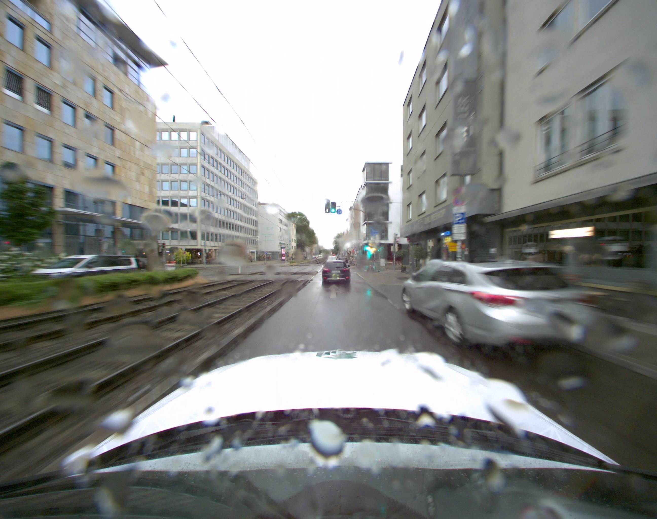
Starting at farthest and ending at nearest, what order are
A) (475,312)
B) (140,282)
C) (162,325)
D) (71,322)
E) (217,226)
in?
(217,226)
(140,282)
(71,322)
(162,325)
(475,312)

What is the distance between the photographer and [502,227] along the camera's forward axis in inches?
386

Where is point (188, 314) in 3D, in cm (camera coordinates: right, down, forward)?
(-429, 163, 727)

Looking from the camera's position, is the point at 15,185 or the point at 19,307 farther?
the point at 15,185

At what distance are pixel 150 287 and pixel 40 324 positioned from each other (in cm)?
579

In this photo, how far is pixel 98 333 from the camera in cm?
544

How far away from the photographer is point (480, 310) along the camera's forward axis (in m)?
3.65

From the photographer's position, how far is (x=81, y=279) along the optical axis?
882 centimetres

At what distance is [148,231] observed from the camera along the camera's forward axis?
89.3ft

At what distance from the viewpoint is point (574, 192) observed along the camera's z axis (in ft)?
22.3

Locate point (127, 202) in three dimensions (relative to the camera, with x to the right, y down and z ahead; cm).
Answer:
(-2023, -538, 2422)

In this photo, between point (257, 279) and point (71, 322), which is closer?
point (71, 322)

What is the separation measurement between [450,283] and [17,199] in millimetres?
20718

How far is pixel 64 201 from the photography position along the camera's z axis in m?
18.6

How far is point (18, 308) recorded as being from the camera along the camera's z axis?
6.66 metres

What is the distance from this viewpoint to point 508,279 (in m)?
3.58

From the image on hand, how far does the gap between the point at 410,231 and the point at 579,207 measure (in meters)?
14.9

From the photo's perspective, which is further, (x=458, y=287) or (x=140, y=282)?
(x=140, y=282)

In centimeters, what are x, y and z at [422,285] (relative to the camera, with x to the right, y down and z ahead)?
(211, 63, 578)

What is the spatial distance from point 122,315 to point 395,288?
10606 mm

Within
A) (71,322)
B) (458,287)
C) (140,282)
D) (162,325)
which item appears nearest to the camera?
(458,287)

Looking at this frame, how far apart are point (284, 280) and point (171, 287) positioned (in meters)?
7.18

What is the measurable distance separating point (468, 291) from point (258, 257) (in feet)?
260
